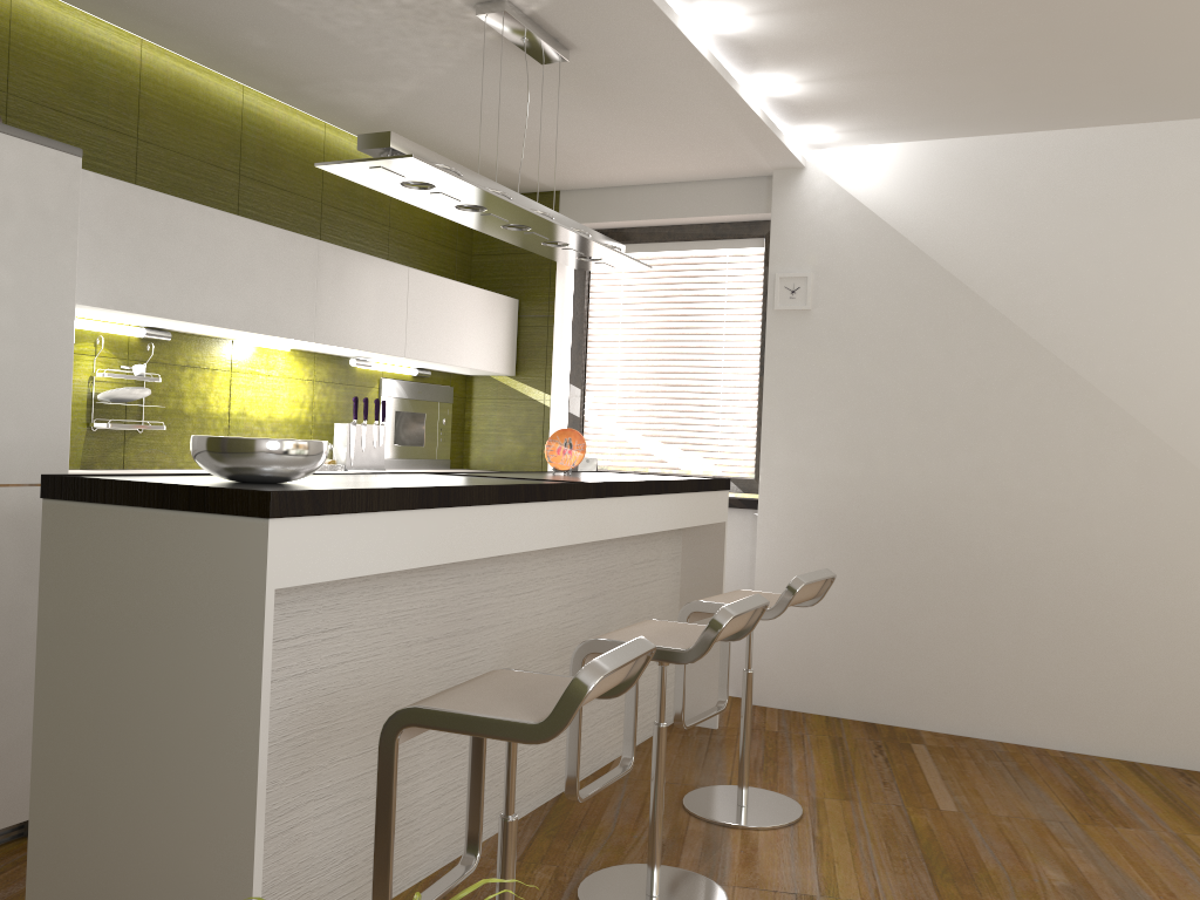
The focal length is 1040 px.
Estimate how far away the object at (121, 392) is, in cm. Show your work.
Opposite edges: (99, 394), (150, 394)
Real span ≈ 18.9 cm
Span in pixels = 150 - 99 = 51 px
Depth = focal length × real span / span in pixels = 1040 × 18.9 / 51 = 385.4 cm
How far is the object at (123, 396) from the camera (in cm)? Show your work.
Opposite edges: (96, 397), (150, 394)
Real span ≈ 19.7 cm
Span in pixels = √((150 - 96)² + (397 - 394)²) = 54 px
Depth = focal length × real span / span in pixels = 1040 × 19.7 / 54 = 379.4 cm
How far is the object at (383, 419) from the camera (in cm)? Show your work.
Opposite edges: (383, 398), (383, 446)
Real span ≈ 23.1 cm
Span in pixels = 446 - 398 = 48 px
Depth = focal length × real span / span in pixels = 1040 × 23.1 / 48 = 500.5 cm
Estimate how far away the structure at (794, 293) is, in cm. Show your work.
Opposite edges: (775, 290), (813, 290)
Real span ≈ 18.6 cm
Span in pixels = 813 - 775 = 38 px
Depth = focal length × real span / span in pixels = 1040 × 18.6 / 38 = 509.1 cm
